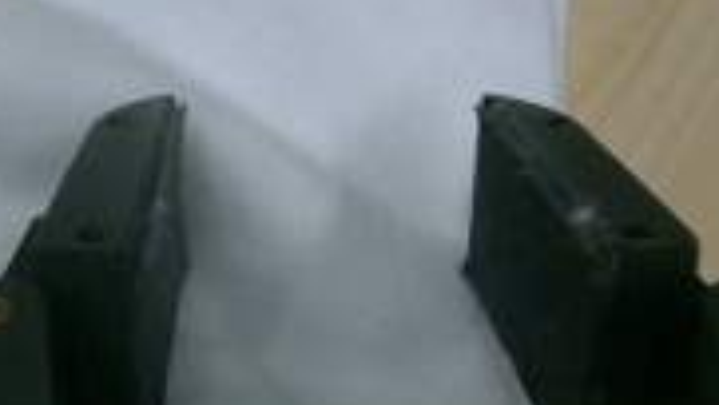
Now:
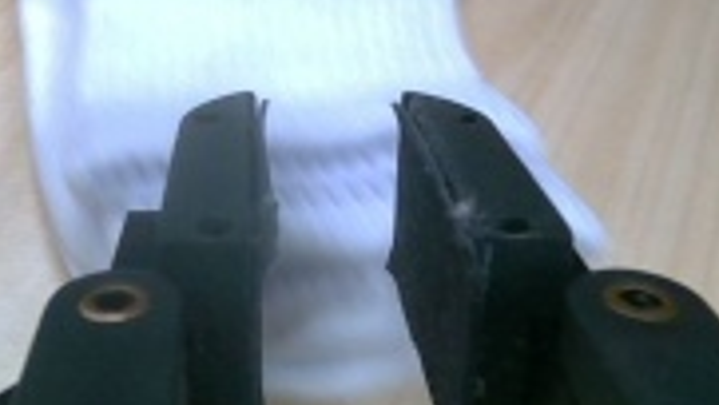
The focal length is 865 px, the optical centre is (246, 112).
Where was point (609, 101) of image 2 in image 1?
out of view
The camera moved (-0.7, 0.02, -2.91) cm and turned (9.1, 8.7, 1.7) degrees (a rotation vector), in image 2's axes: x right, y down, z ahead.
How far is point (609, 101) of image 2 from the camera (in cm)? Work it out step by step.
Same point in image 1: out of view, so can't triangulate
Estimated depth ≈ 18.6 cm
